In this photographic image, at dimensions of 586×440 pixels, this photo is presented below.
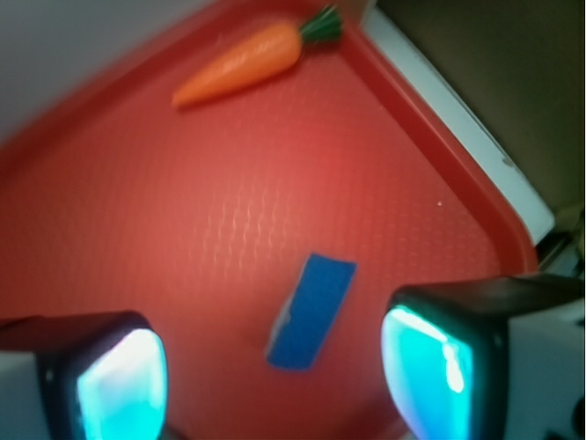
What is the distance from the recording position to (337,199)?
0.672 feet

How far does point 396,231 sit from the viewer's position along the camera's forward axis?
20.2 centimetres

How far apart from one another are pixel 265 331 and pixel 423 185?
5.70 inches

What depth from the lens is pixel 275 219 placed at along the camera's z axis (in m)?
0.202

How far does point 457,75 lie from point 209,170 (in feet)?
0.643

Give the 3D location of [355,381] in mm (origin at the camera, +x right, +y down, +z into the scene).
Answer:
(48, 98, 185)

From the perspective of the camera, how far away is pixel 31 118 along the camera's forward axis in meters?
0.198

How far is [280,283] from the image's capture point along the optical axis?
19.5cm

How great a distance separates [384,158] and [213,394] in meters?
0.192

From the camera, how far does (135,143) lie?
20.8 cm

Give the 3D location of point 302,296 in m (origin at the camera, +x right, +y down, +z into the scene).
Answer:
(0.014, 0.043, 0.179)

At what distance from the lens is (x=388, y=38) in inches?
8.99

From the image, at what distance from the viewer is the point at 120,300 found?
0.627 feet

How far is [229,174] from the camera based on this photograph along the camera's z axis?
0.676 feet

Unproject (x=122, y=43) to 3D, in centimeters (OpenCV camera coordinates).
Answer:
(-11.1, -12.8, 20.3)

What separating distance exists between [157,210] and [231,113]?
0.279 feet

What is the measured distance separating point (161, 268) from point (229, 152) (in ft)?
0.294

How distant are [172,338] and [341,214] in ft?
0.445
